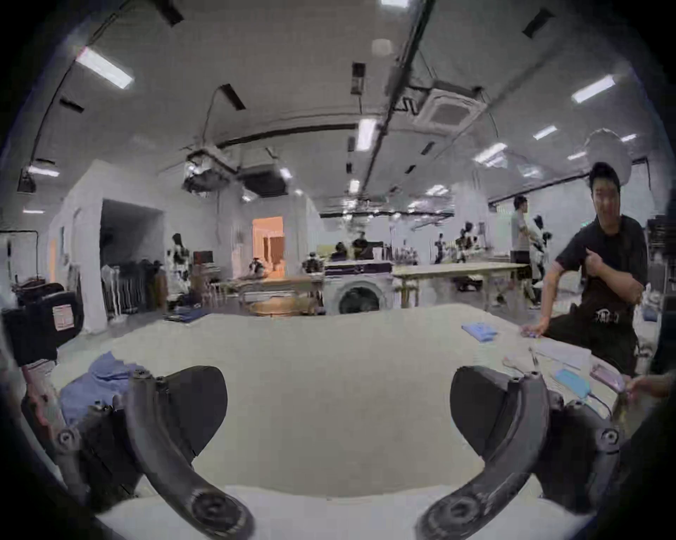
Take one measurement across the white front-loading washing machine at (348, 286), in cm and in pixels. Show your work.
Physical size ≈ 59.1 cm
Endpoints: (322, 288), (392, 284)
Size in pixels = √((392 - 322)² + (288 - 284)²) = 70 px
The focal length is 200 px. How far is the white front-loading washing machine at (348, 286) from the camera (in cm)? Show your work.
Depth = focal length · physical size / size in pixels = 200 · 59.1 / 70 = 168.9 cm
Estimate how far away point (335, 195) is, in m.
8.257
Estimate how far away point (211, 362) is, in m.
0.562
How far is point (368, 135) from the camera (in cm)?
353.8
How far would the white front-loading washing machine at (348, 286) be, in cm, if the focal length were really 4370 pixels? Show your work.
Depth = focal length · physical size / size in pixels = 4370 · 59.1 / 70 = 3689.5 cm
